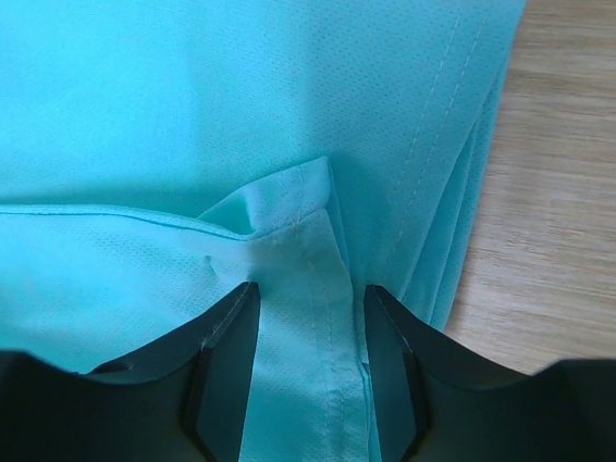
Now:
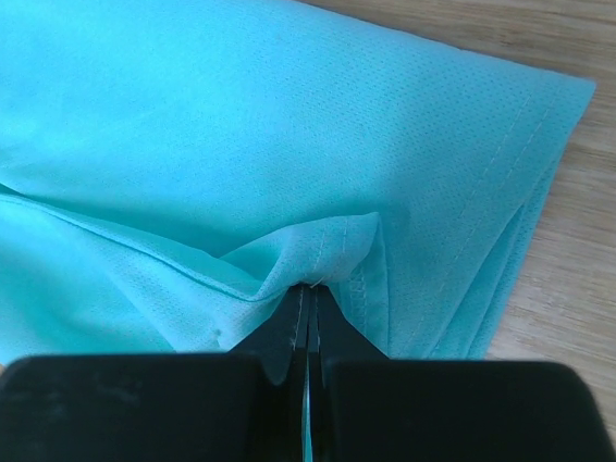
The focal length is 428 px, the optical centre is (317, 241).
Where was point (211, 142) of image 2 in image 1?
[144, 117]
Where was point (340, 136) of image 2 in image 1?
[276, 92]
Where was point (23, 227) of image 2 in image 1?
out of view
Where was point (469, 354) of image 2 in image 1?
[437, 303]
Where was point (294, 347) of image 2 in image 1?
on the gripper
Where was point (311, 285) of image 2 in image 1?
moved
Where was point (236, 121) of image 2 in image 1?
[166, 90]
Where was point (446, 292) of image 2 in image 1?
[406, 243]
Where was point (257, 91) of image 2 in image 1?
[183, 56]
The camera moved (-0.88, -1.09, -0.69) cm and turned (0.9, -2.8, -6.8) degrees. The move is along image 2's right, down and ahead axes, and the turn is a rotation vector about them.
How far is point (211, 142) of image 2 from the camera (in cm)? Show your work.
Same point in image 1: (144, 117)
Lens distortion: small
Corrected for the turn = (144, 117) rotated by (-0.9, 2.8, 6.8) degrees = (184, 108)
Shift in y = 108 − 142 = -34 px
Pixels from centre = 108 − 241 = -133 px
Depth = (focal length × move down − pixels from centre × move ahead) / shift = (428 × (-1.09) − (-133) × (-0.69)) / (-34) = (-466.52 − 91.77) / (-34) = -558.29 / (-34) = 16.4 cm
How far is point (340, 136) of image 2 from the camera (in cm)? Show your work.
Same point in image 1: (276, 92)
Lens distortion: small
Corrected for the turn = (276, 92) rotated by (-0.9, 2.8, 6.8) degrees = (315, 97)
Shift in y = 97 − 136 = -39 px
Pixels from centre = 97 − 241 = -144 px
Depth = (focal length × move down − pixels from centre × move ahead) / shift = (428 × (-1.09) − (-144) × (-0.69)) / (-39) = (-466.52 − 99.36) / (-39) = -565.88 / (-39) = 14.5 cm
